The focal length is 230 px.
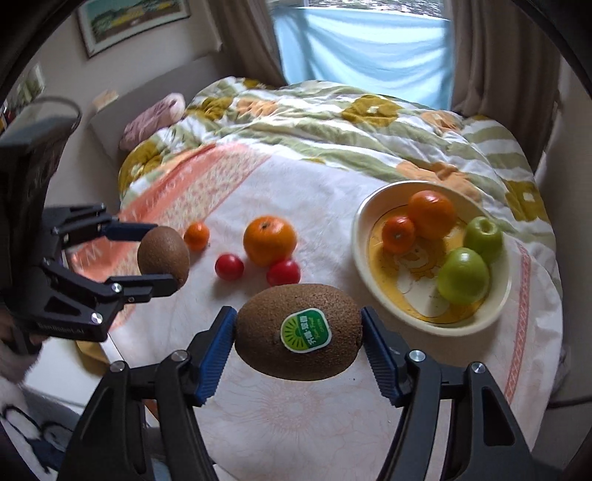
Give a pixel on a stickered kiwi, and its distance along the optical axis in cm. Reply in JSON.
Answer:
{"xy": [266, 329], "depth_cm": 9.4}

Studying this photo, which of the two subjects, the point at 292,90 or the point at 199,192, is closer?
the point at 199,192

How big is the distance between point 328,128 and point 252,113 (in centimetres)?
43.1

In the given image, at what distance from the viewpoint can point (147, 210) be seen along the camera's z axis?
1.170ft

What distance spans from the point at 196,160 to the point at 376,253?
0.413 meters

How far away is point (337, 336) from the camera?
0.091 m

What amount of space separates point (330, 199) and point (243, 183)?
151mm

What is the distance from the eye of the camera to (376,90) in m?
1.086

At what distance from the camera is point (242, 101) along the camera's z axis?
0.967 m

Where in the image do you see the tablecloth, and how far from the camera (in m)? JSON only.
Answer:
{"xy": [314, 414], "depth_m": 0.160}

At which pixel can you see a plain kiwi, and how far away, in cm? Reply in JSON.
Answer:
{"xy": [164, 256], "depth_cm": 14.9}

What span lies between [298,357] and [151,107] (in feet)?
4.513

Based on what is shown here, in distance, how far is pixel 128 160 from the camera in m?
0.803

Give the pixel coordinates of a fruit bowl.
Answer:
[425,318]

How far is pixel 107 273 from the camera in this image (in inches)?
11.44

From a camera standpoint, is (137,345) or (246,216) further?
(246,216)

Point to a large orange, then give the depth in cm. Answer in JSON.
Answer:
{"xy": [269, 240], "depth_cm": 22.5}

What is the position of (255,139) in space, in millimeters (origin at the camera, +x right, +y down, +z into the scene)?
(-165, -459, 830)

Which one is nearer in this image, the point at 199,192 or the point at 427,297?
the point at 427,297

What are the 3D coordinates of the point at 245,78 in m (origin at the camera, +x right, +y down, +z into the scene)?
(-0.345, -1.165, 1.164)

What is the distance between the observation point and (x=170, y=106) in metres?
0.832

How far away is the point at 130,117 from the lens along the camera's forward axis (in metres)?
0.820
